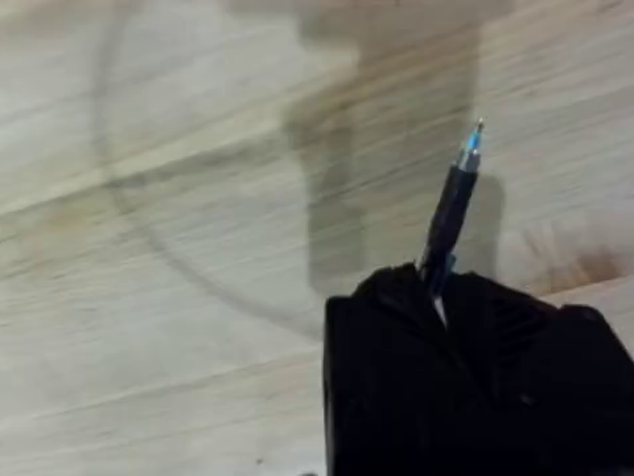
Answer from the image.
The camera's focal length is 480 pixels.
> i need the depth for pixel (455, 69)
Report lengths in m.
around 0.245 m
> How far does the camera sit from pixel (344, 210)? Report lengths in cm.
around 27.3 cm
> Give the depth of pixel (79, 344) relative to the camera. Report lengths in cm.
around 31.0 cm
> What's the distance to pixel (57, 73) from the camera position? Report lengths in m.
around 0.253 m
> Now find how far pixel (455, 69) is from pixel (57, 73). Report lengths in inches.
around 8.1 in
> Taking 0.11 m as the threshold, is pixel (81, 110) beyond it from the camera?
yes
